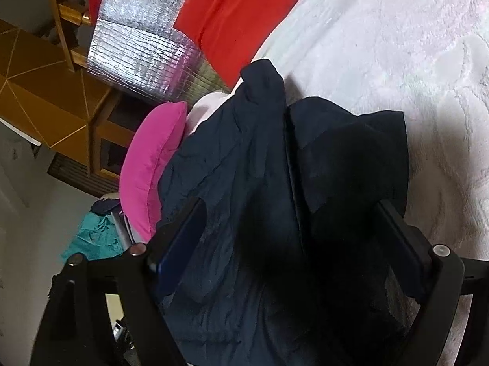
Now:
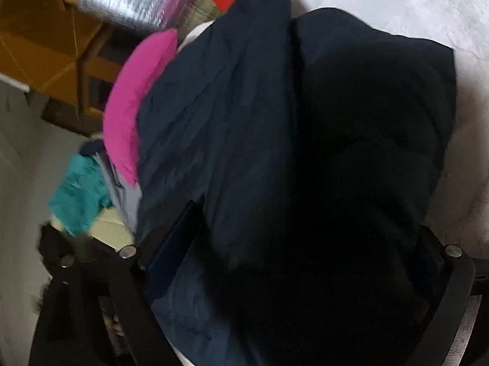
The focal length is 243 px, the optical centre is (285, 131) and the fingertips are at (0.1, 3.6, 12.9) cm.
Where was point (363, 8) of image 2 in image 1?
[340, 88]
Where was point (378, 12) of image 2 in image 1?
[351, 93]
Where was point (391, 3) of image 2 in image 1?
[360, 84]
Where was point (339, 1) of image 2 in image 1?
[323, 82]
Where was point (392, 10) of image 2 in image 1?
[361, 90]
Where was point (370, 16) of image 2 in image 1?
[345, 96]
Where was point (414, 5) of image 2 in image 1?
[377, 85]
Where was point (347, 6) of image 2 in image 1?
[328, 87]
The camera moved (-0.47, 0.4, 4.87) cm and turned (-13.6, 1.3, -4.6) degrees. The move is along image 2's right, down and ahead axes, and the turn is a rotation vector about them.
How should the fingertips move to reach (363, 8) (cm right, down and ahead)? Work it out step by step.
Same point in image 1: (340, 88)
Lens distortion: too large to triangulate
Estimated depth ≈ 14.3 cm
Right of the camera ≈ 5.3 cm
Down from the camera ≈ -8.3 cm
Offset = (right, down, depth) - fingertips = (5.3, -8.3, 14.3) - (0.1, 3.6, 12.9) = (5.2, -11.9, 1.4) cm
If I closed now, would that point be between the fingertips? no
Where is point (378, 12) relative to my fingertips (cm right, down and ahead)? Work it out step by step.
Same point in image 1: (351, 93)
Lens distortion: too large to triangulate
Estimated depth ≈ 13.1 cm
Right of the camera ≈ 5.9 cm
Down from the camera ≈ -7.5 cm
Offset = (right, down, depth) - fingertips = (5.9, -7.5, 13.1) - (0.1, 3.6, 12.9) = (5.8, -11.1, 0.2) cm
If I closed now, would that point be between the fingertips? no
